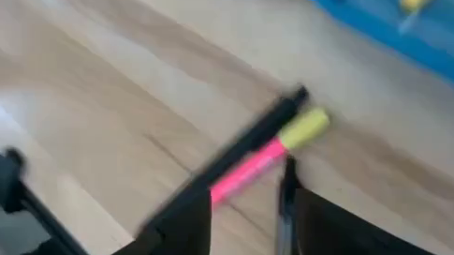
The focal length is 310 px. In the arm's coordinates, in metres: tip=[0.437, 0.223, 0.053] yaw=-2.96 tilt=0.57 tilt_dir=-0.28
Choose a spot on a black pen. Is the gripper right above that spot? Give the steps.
Black pen: pixel (283, 250)
Spot straight below the gripper: (295, 175)
Offset right in the picture ≈ -0.005 m
Offset up in the picture ≈ -0.042 m
Picture right, in the arm's axes = (cos(yaw), sin(yaw)) = (cos(-2.96), sin(-2.96)) = (-0.984, -0.181)
Picture up, in the arm's axes = (-sin(yaw), cos(yaw)) = (0.181, -0.984)
Move = offset right × picture right + offset up × picture up = -0.005 × (-0.984, -0.181) + (-0.042) × (0.181, -0.984) = (-0.003, 0.042) m
Target = tip + move = (0.437, 0.223) + (-0.003, 0.042) = (0.434, 0.265) m
Distance to move = √((-0.003)² + 0.042²) = 0.042 m
Lined up (within 0.02 m)? 0.042 ≥ 0.02, so no
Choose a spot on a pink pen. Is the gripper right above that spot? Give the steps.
Pink pen: pixel (244, 166)
Spot straight below the gripper: (295, 175)
Offset right in the picture ≈ -0.026 m
Offset up in the picture ≈ 0.002 m
Picture right, in the arm's axes = (cos(yaw), sin(yaw)) = (cos(-2.96), sin(-2.96)) = (-0.984, -0.181)
Picture up, in the arm's axes = (-sin(yaw), cos(yaw)) = (0.181, -0.984)
Move = offset right × picture right + offset up × picture up = -0.026 × (-0.984, -0.181) + 0.002 × (0.181, -0.984) = (0.026, 0.003) m
Target = tip + move = (0.437, 0.223) + (0.026, 0.003) = (0.463, 0.226) m
Distance to move = √(0.026² + 0.003²) = 0.026 m
Lined up (within 0.02 m)? 0.026 ≥ 0.02, so no
